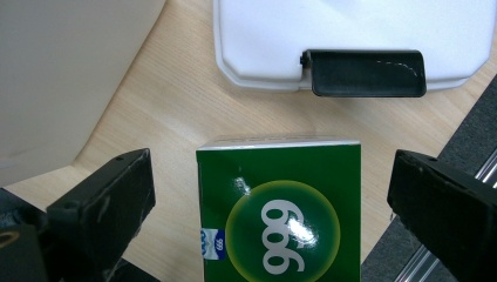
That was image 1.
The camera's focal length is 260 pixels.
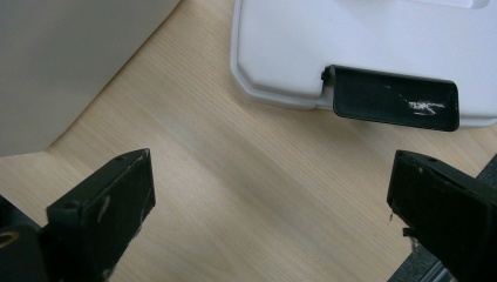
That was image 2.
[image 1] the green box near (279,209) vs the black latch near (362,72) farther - the black latch
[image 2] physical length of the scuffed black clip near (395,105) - 6.6 centimeters
